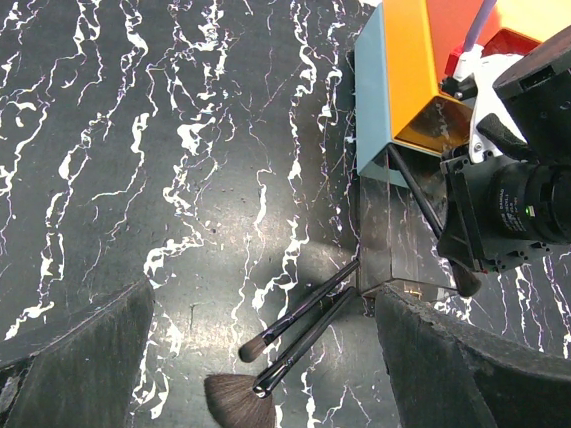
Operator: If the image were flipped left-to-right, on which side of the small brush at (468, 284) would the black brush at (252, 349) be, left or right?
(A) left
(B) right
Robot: (B)
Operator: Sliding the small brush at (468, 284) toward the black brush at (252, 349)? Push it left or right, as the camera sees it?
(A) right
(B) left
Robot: (B)
